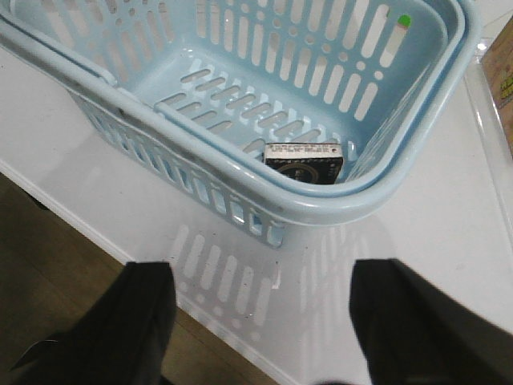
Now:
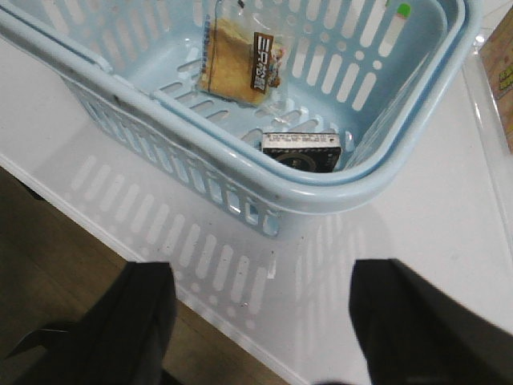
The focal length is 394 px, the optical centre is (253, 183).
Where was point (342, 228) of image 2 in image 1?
[346, 238]
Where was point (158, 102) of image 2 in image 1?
[162, 115]
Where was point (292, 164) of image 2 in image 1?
[295, 174]
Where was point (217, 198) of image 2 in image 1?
[221, 209]
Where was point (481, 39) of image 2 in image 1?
[482, 47]
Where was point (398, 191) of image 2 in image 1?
[402, 200]
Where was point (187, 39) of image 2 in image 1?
[190, 50]
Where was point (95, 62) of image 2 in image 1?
[100, 76]
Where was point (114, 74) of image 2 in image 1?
[119, 88]
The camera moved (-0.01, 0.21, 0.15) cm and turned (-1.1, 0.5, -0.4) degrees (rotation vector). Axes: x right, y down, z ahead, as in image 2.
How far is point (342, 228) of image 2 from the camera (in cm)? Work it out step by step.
Same point in image 1: (346, 238)
Lens distortion: small
With the camera's turn undone = (346, 238) rotated by (1.1, -0.5, 0.4) degrees = (342, 231)
Shift in y = 231 − 228 = 3 px, too small to triangulate
Estimated depth ≈ 39.4 cm
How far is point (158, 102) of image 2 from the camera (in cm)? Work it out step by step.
Same point in image 1: (162, 115)
Lens distortion: small
With the camera's turn undone = (162, 115) rotated by (1.1, -0.5, 0.4) degrees = (159, 106)
Shift in y = 106 − 102 = 4 px, too small to triangulate
Estimated depth ≈ 22.7 cm
